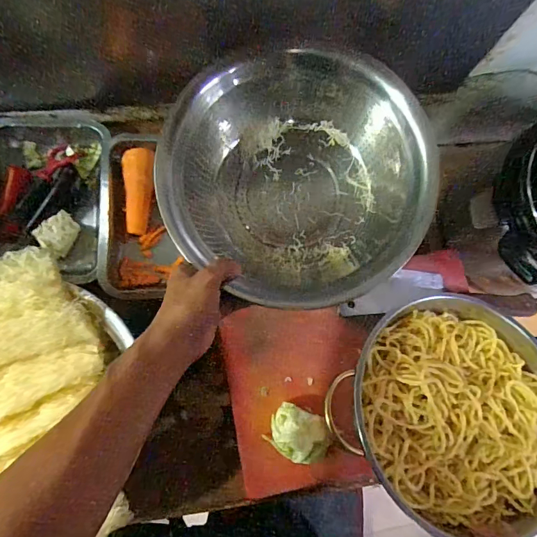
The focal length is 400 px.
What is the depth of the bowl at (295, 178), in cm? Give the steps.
Endpoints: (154, 178), (438, 178)
Physical size ≈ 37.1 cm
Apparent size = 438 − 154 = 284 px
Depth = focal length × physical size / apparent size = 400 × 37.1 / 284 = 52.3 cm
